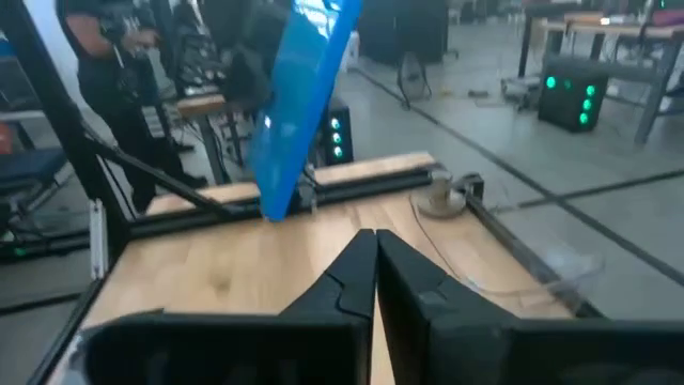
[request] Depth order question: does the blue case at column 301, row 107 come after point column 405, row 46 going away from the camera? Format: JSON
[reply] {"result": false}
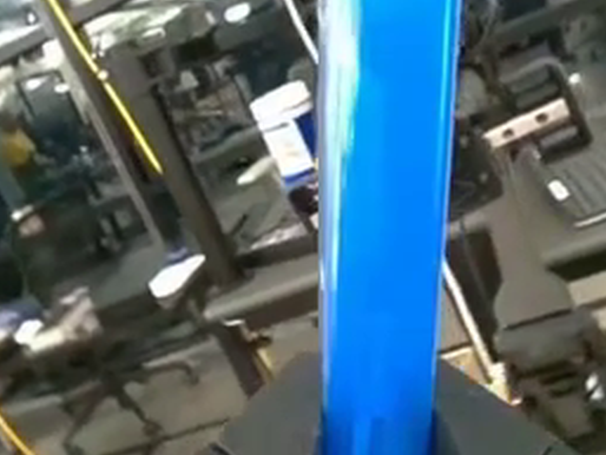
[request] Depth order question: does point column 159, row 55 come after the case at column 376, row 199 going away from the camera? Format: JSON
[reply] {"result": true}
